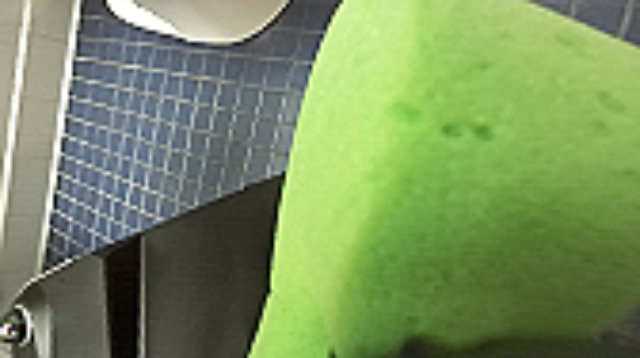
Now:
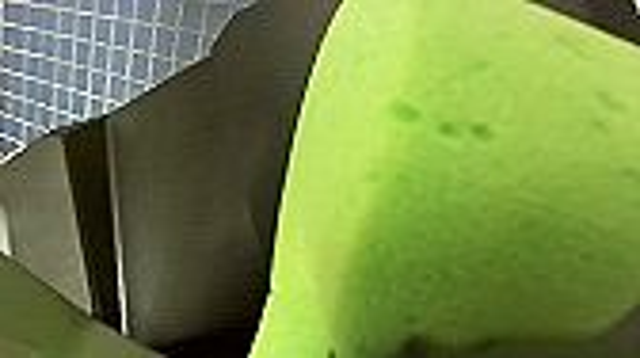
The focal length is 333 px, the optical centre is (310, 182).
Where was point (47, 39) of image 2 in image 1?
[101, 133]
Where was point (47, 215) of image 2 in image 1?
[85, 325]
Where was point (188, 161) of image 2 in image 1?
[205, 290]
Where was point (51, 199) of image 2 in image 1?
[89, 312]
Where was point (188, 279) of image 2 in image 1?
out of view
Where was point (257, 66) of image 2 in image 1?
[261, 235]
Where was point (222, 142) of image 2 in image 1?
[234, 279]
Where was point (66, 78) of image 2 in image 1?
[113, 166]
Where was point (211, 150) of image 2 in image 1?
[224, 284]
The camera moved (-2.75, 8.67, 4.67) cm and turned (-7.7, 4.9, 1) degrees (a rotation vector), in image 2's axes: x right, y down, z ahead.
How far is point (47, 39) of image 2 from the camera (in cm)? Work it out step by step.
Same point in image 1: (101, 133)
Lens distortion: small
Corrected for the turn = (101, 133) rotated by (7.7, -4.9, -1) degrees = (50, 86)
Disparity in y = 86 - 39 = 47 px
Pixels from centre = 86 - 182 = -96 px
Depth = (focal length * move down - pixels from centre * move ahead) / disparity = (333 * 8.67 - (-96) * 4.67) / 47 = (2887.11 - (-448.32)) / 47 = 3335.43 / 47 = 71.0 cm
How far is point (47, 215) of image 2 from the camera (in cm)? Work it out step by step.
Same point in image 1: (85, 325)
Lens distortion: small
Corrected for the turn = (85, 325) rotated by (7.7, -4.9, -1) degrees = (56, 286)
Disparity in y = 286 - 215 = 71 px
Pixels from centre = 286 - 182 = 104 px
Depth = (focal length * move down - pixels from centre * move ahead) / disparity = (333 * 8.67 - 104 * 4.67) / 71 = (2887.11 - 485.68) / 71 = 2401.43 / 71 = 33.8 cm
